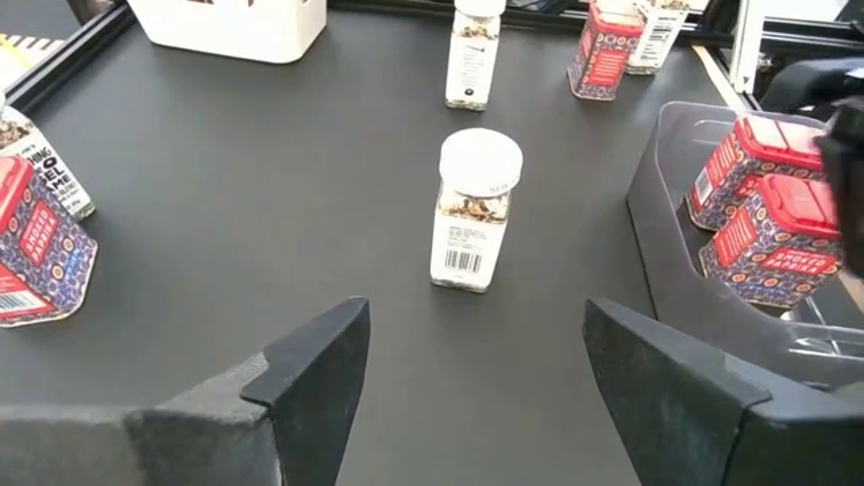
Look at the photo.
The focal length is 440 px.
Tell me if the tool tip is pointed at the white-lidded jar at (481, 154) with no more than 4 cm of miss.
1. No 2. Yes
2.
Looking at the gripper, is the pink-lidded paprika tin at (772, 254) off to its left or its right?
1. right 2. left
1.
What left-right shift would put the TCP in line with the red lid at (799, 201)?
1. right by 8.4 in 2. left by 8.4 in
1.
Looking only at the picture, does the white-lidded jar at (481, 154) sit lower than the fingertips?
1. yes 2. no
2.
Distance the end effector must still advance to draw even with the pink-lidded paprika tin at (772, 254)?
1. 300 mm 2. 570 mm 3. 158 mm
3.
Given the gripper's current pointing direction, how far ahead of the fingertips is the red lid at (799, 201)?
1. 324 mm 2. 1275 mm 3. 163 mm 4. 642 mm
3.
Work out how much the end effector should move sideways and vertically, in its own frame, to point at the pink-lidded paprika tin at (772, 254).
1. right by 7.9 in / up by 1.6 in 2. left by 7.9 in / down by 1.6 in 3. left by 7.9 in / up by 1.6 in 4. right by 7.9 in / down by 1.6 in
4.
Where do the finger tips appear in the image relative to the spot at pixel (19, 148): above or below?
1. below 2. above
1.
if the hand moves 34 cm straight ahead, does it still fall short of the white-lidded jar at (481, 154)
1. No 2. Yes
1.
